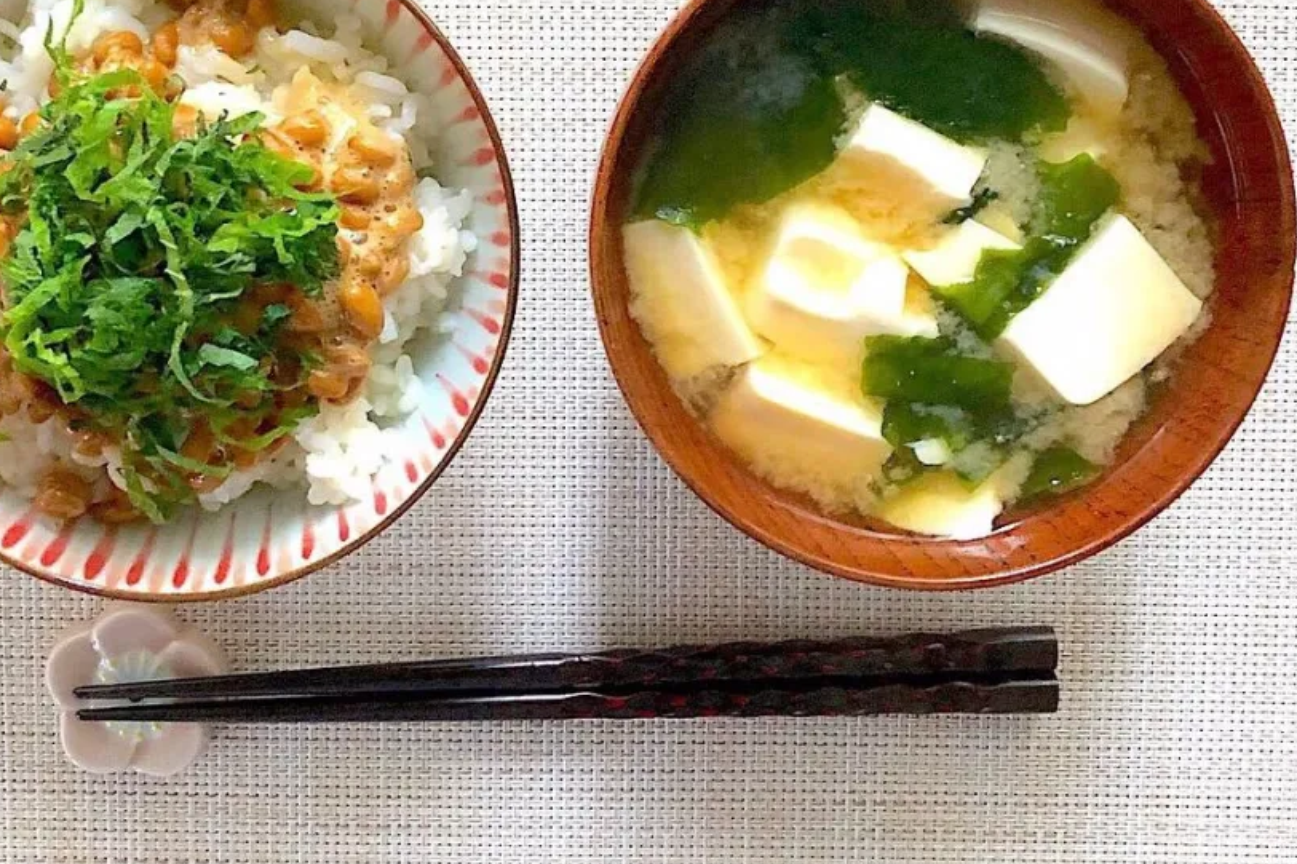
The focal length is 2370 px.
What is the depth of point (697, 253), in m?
0.474
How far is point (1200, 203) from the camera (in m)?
0.480
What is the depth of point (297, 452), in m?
0.480
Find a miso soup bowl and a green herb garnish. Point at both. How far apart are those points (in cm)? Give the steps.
Miso soup bowl: pixel (1198, 371), depth ~ 47.6 cm
Green herb garnish: pixel (155, 275), depth ~ 45.0 cm
Difference in the image plane ~ 20.5 cm
Depth difference = 47.6 - 45.0 = 2.6 cm
Straight-line distance = sqrt(difference in the image plane**2 + depth difference**2) = sqrt(20.5**2 + 2.6**2) = 20.7 cm
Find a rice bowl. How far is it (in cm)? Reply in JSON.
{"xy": [214, 87], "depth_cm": 46.8}
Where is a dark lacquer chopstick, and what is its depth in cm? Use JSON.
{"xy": [634, 666], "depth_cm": 50.5}
